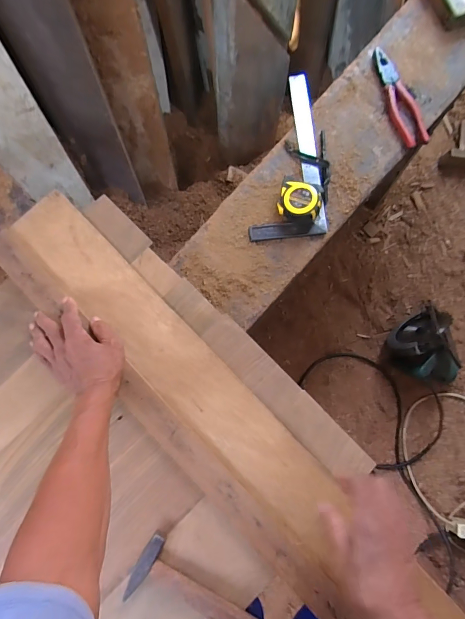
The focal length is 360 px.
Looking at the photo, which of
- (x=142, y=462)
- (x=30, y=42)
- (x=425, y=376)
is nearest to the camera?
(x=142, y=462)

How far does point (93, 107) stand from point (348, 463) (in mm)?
813

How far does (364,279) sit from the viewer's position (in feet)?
4.023

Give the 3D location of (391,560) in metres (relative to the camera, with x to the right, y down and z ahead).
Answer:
(0.164, 0.259, 0.370)

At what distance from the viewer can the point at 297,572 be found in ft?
1.596

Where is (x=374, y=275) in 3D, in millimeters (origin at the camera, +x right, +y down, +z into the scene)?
(487, -115, 1226)

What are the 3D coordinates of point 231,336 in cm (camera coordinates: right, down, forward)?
(-0.2, 4.1, 54.7)

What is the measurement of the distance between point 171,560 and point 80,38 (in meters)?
0.871

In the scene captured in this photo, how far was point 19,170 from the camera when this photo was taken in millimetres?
733

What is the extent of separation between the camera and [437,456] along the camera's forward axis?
113.2 centimetres

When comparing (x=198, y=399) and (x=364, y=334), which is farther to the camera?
(x=364, y=334)

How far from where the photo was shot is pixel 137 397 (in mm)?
525

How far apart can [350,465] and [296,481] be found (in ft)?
0.263

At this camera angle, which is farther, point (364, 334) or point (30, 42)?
point (364, 334)

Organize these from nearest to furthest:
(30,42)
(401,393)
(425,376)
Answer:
(30,42)
(425,376)
(401,393)

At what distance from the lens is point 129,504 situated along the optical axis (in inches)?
20.31

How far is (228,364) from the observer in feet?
1.770

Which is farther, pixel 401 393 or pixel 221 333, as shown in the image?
pixel 401 393

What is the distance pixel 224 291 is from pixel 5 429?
1.284ft

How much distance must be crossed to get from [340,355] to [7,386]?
0.965 m

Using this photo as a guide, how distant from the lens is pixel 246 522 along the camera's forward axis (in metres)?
0.497

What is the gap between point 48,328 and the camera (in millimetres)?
525

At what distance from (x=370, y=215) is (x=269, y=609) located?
1.298m
